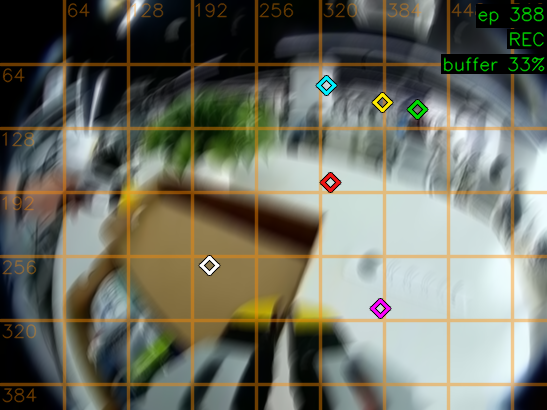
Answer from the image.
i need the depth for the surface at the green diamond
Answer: Roughly 378 cm
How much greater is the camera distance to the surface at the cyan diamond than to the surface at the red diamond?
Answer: Roughly 333 cm
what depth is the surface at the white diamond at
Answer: Roughly 18 cm
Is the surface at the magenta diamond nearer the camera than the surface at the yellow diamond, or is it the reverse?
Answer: The surface at the magenta diamond
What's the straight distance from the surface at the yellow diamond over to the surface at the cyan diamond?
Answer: Roughly 223 cm
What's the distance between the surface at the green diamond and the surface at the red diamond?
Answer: Roughly 631 cm
